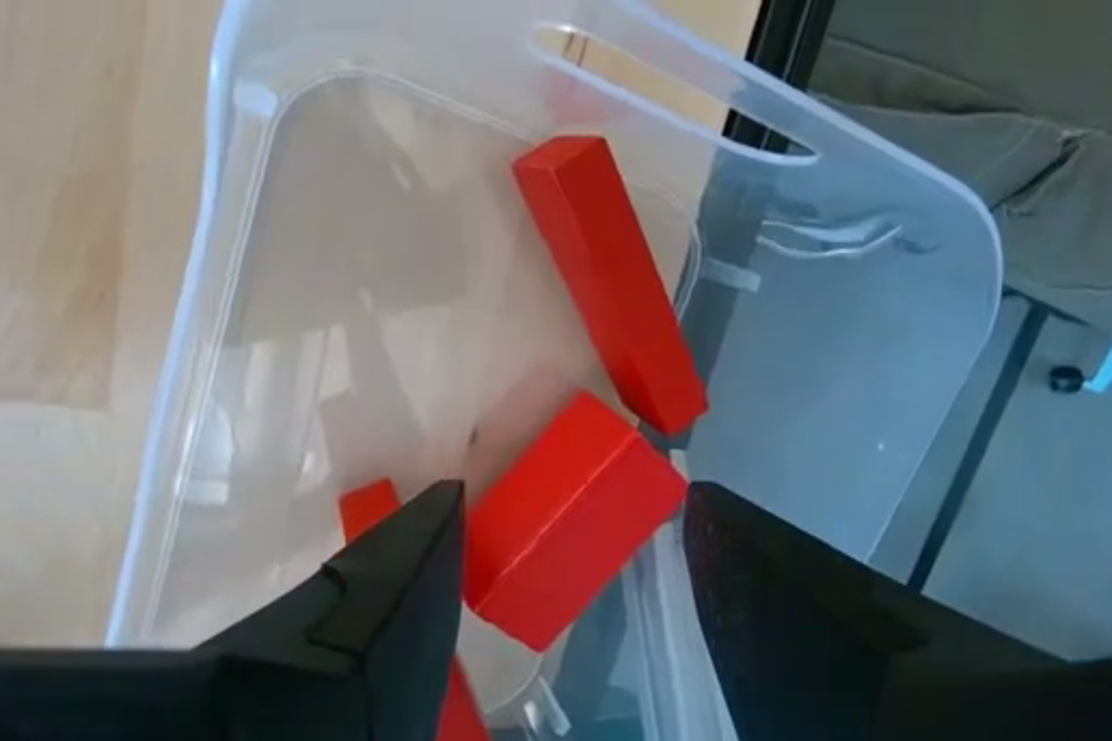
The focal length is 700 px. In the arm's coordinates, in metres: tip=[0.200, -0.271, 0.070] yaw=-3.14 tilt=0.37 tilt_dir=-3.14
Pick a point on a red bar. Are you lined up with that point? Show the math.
Red bar: pixel (568, 176)
Going straight down, the gripper lands at: (445, 365)
Error right in the image ~ 0.021 m
Error up in the image ~ 0.048 m
Image right, in the arm's axes = (cos(yaw), sin(yaw)) = (cos(-3.14), sin(-3.14)) = (-1.000, -0.002)
Image up, in the arm's axes = (-sin(yaw), cos(yaw)) = (0.002, -1.000)
Move = error right * image right + error up * image up = 0.021 * (-1.000, -0.002) + 0.048 * (0.002, -1.000) = (-0.021, -0.048) m
New position = tip + move = (0.200, -0.271) + (-0.021, -0.048) = (0.179, -0.319) m
Length of the move = sqrt((-0.021)**2 + (-0.048)**2) = 0.052 m
Lined up (within 0.02 m)? 0.052 >= 0.02, so no
